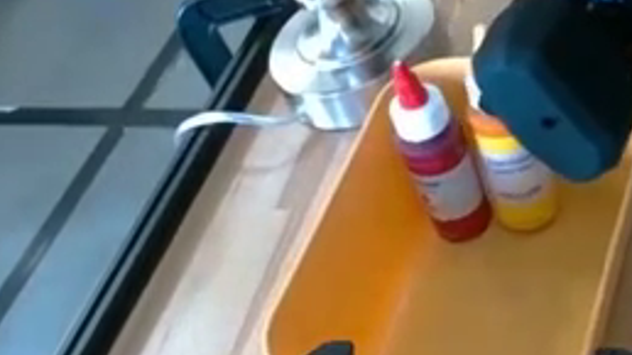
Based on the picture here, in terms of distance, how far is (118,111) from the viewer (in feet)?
7.644

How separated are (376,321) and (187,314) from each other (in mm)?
144

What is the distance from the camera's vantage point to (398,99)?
397 mm

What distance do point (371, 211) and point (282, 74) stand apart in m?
0.186

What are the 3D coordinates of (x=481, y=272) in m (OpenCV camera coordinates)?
(0.093, 0.053, 0.433)

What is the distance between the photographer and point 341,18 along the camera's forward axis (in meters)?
0.548

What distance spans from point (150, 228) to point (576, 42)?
0.358 m

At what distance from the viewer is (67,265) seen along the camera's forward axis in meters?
1.970

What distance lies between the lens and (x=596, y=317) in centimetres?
32.7

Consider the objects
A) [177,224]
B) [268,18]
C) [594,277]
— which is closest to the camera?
[594,277]

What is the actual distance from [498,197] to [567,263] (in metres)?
0.052

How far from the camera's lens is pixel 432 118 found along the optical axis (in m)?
0.394

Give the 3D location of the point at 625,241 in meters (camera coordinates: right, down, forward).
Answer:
(0.154, 0.031, 0.379)

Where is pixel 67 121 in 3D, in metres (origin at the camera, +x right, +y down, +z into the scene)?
(-0.703, -0.156, 2.402)

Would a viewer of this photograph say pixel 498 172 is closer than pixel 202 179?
Yes

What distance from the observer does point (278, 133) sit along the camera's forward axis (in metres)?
0.597

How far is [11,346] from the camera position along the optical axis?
1856 mm

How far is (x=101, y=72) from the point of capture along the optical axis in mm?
2514

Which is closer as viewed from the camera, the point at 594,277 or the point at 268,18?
the point at 594,277

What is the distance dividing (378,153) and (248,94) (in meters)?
0.225

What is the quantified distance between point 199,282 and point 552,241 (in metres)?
0.232

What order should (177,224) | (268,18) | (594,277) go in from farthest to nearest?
(268,18) > (177,224) > (594,277)
